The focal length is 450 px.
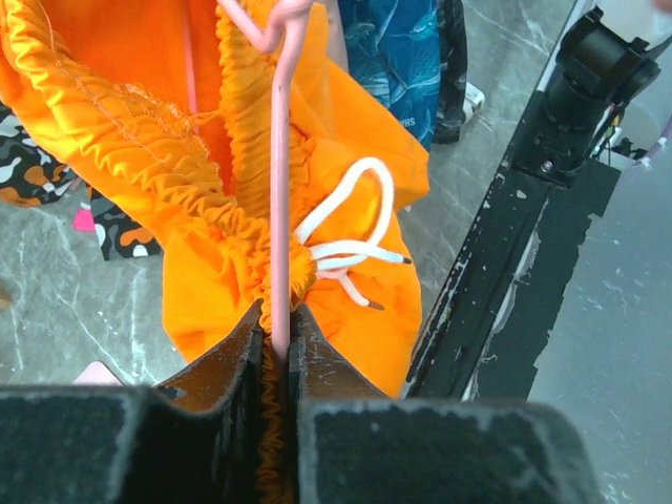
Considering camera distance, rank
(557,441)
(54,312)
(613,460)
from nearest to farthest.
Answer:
(557,441)
(613,460)
(54,312)

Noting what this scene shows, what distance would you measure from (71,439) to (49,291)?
564 mm

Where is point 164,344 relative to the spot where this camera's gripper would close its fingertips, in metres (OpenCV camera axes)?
(-0.169, 0.082, 0.329)

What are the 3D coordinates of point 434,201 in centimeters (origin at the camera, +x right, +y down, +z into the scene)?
(11.2, -5.9, 53.3)

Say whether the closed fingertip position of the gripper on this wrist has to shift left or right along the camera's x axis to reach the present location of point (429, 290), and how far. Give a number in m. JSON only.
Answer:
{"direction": "right", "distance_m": 0.118}

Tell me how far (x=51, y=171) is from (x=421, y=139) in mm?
433

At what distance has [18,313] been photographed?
0.491 metres

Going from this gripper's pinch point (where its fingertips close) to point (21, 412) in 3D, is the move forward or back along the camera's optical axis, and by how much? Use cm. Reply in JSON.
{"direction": "back", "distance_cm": 11.7}

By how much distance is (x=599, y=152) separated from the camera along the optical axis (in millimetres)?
546

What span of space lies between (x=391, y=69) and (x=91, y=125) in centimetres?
36.5

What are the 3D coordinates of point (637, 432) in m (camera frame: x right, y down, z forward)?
(0.285, 0.171, 0.446)

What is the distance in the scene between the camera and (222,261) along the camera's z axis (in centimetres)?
15.1

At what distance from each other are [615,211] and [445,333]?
0.239m

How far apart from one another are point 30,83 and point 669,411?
56.0cm

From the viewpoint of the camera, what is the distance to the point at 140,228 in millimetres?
504

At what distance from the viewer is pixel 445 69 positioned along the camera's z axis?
0.502m

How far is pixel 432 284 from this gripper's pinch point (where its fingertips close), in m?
0.373

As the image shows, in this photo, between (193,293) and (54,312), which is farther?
(54,312)

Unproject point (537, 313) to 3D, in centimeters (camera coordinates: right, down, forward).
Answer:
(20.8, 6.4, 48.4)

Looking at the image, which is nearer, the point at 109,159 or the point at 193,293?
the point at 109,159

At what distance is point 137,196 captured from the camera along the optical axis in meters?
0.144

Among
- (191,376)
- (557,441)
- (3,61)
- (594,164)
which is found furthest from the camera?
(594,164)

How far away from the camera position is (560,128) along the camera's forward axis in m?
0.542

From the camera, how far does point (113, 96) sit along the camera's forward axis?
0.141 metres

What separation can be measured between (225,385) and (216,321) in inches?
3.26

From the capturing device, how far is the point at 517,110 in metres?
0.572

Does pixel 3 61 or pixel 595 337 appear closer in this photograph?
pixel 3 61
